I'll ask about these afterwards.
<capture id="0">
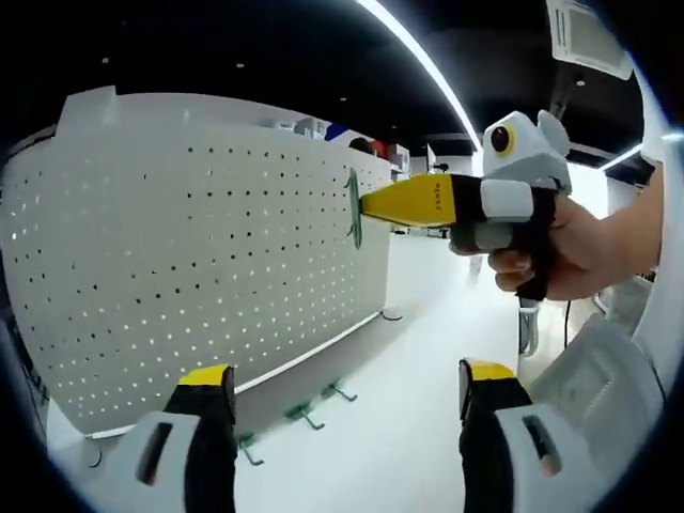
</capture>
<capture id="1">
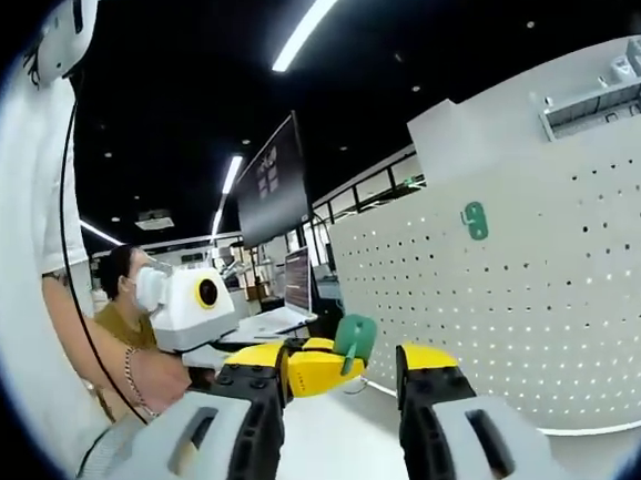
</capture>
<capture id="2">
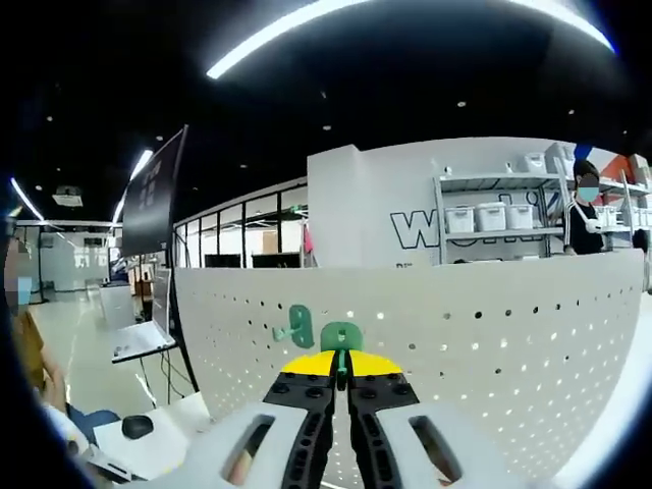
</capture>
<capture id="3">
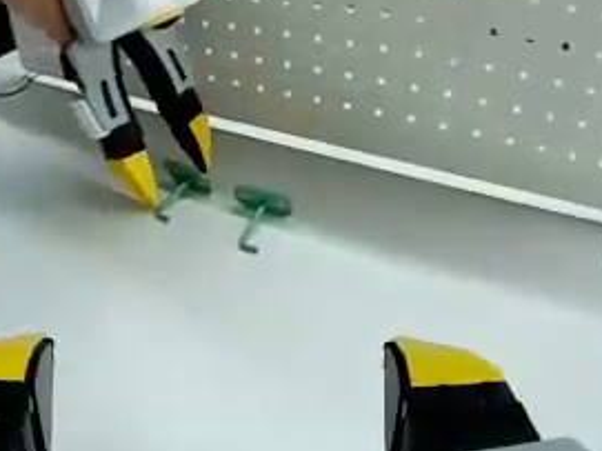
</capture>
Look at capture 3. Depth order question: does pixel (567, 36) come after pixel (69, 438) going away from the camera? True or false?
true

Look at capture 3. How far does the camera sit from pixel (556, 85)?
Approximately 0.279m.

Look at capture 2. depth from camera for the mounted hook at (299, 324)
0.198m, roughly.

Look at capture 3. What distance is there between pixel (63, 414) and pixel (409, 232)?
Best guess: 0.246m.

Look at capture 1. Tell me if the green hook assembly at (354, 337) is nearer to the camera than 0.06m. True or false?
false

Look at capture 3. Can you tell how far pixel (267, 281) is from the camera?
0.293m, roughly.

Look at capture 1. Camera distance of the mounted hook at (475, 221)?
The depth is 0.228m.

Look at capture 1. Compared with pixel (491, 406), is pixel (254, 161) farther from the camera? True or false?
true

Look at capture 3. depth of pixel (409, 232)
Depth: 0.327m.

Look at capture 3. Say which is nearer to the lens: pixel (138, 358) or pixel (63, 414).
Pixel (63, 414) sits closer.

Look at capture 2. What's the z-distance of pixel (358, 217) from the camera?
Pixel (358, 217) sits about 2.635m away.

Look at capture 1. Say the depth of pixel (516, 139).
It's 1.647m away.

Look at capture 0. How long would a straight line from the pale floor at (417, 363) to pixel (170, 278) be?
About 0.397m apart.

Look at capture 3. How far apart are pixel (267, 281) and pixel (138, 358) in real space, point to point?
My estimate is 0.092m.

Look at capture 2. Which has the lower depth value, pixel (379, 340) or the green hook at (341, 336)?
The green hook at (341, 336) is nearer the lens.

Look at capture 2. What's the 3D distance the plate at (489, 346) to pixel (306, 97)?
Roughly 2.584m.

